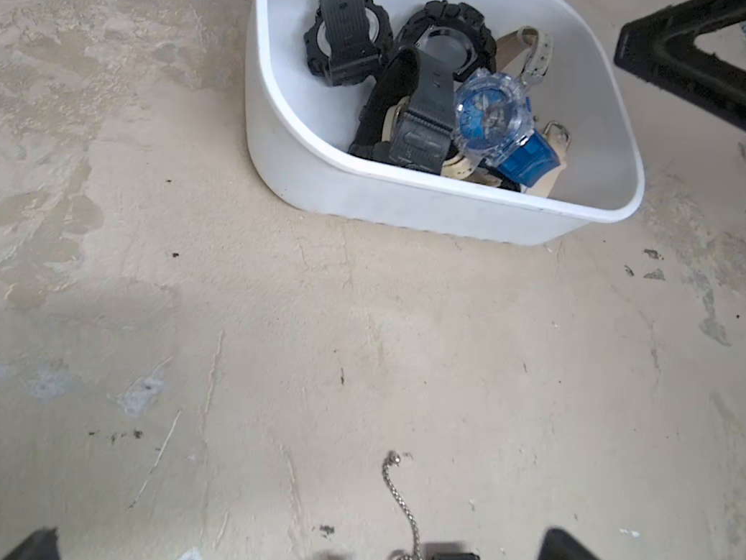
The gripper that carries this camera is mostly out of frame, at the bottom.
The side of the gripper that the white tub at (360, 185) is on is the right.
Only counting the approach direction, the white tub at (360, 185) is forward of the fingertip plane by 15.2 cm.
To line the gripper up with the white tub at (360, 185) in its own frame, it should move 2.7 cm to the right and 2.3 cm up.
